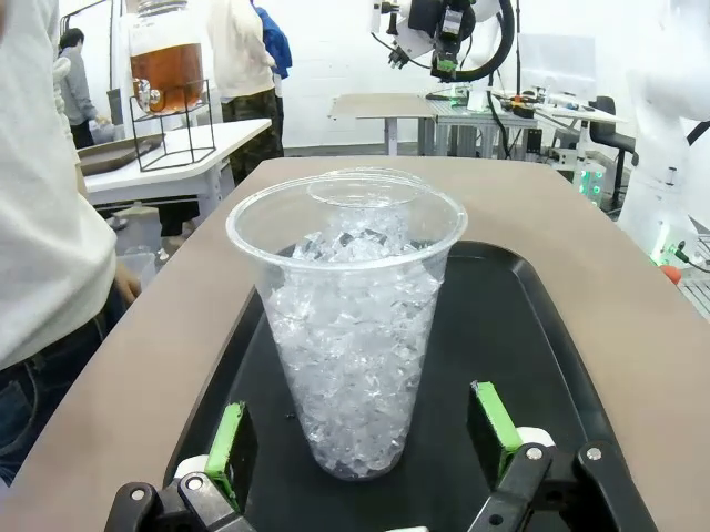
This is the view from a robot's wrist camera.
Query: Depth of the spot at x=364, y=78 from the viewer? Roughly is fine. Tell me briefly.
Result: Maybe 3.5 meters.
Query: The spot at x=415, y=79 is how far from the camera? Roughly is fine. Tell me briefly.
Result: About 3.5 meters from the camera.
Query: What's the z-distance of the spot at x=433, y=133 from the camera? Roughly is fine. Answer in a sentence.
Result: The spot at x=433, y=133 sits about 2.3 meters away.
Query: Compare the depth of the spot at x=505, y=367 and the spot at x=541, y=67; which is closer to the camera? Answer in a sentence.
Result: The nearer one is the spot at x=505, y=367.
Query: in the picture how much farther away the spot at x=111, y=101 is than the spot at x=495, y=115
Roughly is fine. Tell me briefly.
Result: Around 0.9 meters deeper.
